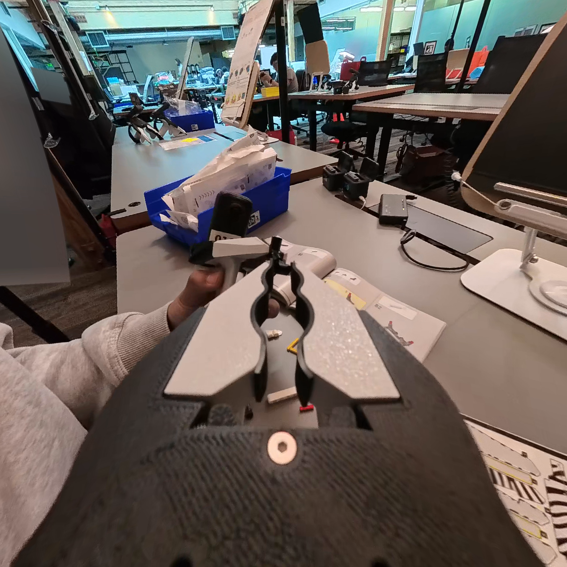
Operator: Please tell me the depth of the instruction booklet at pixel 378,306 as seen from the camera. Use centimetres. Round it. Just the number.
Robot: 37
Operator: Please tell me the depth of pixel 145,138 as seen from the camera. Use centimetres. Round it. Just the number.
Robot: 140
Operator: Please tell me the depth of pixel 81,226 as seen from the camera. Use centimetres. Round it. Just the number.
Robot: 155
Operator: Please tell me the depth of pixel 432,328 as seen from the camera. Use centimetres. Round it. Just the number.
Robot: 33
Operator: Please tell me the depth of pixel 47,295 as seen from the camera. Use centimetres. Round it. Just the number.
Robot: 157
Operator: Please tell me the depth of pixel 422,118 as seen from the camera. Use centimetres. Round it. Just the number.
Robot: 165
